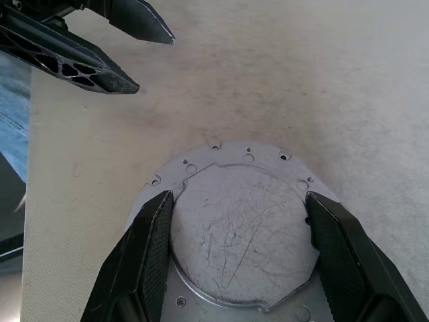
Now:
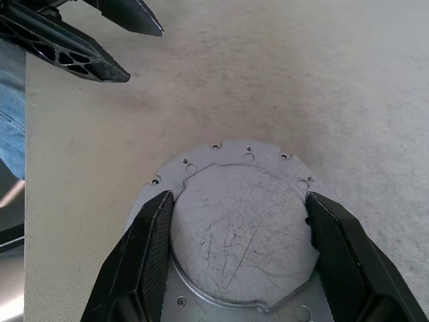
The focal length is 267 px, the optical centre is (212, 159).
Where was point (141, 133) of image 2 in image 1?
[147, 155]
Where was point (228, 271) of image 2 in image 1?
moved
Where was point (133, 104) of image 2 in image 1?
[139, 123]
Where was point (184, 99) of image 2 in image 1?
[192, 118]
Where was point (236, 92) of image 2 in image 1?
[248, 110]
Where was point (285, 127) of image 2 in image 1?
[301, 150]
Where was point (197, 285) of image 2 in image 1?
moved
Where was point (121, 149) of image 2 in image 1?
[126, 173]
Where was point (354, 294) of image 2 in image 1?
on the gripper
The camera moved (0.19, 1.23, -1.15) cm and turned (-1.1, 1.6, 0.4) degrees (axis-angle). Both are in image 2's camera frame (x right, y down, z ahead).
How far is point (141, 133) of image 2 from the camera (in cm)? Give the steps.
Same point in image 1: (147, 155)
Lens distortion: small
Corrected for the turn = (147, 155) rotated by (1.1, -1.6, -0.4) degrees = (139, 150)
Disparity in y = 150 - 133 = 17 px
Pixels from centre = 150 - 159 = -9 px
Depth = (focal length * move down - pixels from centre * move ahead) / disparity = (267 * 1.23 - (-9) * (-1.15)) / 17 = (328.41 - 10.35) / 17 = 318.06 / 17 = 18.7 cm
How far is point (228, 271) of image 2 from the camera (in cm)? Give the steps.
Same point in image 1: it moved, so can't triangulate
Depth ≈ 8.7 cm
